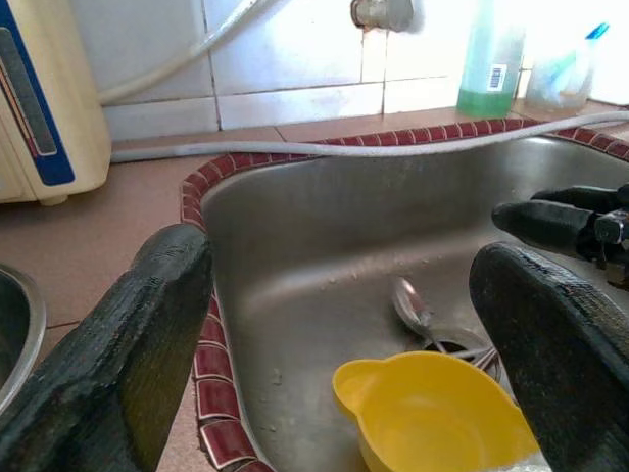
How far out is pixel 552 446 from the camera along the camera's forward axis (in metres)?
0.073

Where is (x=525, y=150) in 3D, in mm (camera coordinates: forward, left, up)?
(453, -233, 95)

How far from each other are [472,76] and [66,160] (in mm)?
416

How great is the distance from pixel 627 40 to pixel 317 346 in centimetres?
51.1

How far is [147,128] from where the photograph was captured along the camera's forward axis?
16.47 inches

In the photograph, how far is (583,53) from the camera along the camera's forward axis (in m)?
0.457

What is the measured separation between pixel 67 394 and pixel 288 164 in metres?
0.350

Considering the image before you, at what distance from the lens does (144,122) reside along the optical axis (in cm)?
41.5

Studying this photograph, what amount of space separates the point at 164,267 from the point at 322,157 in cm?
33.6

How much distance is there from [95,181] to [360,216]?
0.259 metres

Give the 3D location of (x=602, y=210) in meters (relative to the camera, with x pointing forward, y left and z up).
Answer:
(0.228, -0.161, 0.014)

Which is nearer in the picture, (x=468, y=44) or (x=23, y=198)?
(x=23, y=198)

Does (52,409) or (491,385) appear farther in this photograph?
(491,385)

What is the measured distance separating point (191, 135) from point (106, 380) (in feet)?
1.332

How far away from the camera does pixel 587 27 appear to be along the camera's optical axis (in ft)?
1.522

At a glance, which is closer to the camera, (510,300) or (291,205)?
(510,300)

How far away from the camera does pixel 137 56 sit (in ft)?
1.266

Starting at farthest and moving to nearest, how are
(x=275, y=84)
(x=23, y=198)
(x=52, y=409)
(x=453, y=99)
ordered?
1. (x=453, y=99)
2. (x=275, y=84)
3. (x=23, y=198)
4. (x=52, y=409)

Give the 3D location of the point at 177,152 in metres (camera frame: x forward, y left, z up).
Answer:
(0.377, 0.127, 0.076)

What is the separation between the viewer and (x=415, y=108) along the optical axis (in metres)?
0.507

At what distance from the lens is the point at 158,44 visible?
38.7cm

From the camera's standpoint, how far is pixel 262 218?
39.7cm

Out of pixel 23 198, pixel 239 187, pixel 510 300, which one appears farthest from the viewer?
pixel 239 187
